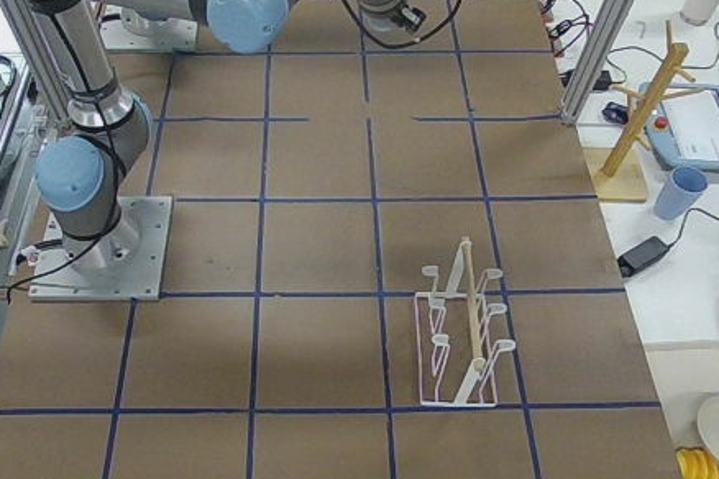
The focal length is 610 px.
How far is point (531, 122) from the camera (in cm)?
140.7
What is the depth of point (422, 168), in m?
1.343
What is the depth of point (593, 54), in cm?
125.7
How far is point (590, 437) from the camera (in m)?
1.032
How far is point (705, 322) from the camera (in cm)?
122.9
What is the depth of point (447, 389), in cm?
107.6
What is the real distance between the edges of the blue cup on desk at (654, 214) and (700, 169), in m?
0.125
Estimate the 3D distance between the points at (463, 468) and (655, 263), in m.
0.674
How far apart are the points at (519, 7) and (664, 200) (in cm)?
69.1
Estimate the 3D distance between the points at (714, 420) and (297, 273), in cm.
81.7
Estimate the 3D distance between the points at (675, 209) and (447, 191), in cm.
50.1
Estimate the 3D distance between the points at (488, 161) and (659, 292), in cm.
45.4
